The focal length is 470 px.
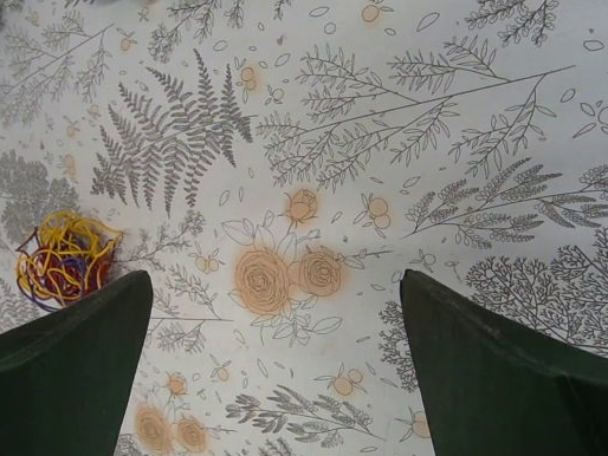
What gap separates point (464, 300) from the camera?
0.384ft

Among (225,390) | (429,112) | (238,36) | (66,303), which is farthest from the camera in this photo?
(66,303)

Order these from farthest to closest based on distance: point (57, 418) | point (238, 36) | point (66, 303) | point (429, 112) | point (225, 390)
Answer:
point (66, 303), point (225, 390), point (238, 36), point (429, 112), point (57, 418)

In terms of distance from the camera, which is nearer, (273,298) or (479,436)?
(479,436)

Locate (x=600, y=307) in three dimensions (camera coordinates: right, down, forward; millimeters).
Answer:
(126, 34, 204)

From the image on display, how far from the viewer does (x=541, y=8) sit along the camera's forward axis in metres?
0.197

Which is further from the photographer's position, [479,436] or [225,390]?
[225,390]

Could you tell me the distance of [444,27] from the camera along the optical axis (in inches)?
8.47

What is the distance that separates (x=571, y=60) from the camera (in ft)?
0.638

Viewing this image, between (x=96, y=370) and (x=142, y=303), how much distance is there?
0.115 feet

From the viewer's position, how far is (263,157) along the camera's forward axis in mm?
272

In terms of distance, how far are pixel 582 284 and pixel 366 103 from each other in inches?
5.07

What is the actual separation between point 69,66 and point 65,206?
0.360ft

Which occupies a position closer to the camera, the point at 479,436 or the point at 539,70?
the point at 479,436

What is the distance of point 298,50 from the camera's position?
0.251 meters

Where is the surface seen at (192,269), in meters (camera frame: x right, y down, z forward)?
(-0.076, 0.028, 0.312)

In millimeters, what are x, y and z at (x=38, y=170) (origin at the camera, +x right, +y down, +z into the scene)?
(-225, -49, 379)

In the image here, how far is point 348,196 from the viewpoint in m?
0.250

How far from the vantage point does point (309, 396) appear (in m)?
0.282

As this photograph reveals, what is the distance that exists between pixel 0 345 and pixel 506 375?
9.2 cm

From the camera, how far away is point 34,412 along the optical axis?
78mm

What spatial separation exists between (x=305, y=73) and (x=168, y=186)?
12.4 centimetres

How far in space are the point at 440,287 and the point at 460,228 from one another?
107mm
